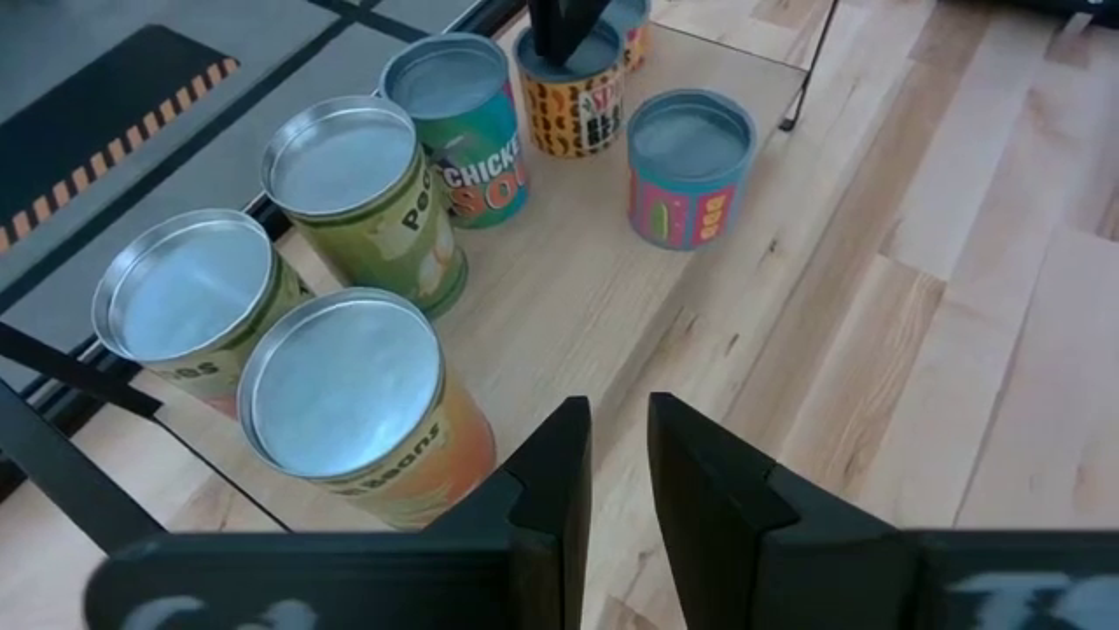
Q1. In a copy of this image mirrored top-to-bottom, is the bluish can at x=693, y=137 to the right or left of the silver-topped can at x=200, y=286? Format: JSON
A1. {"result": "right"}

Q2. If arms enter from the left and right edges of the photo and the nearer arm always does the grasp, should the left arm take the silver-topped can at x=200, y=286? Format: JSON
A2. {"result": "yes"}

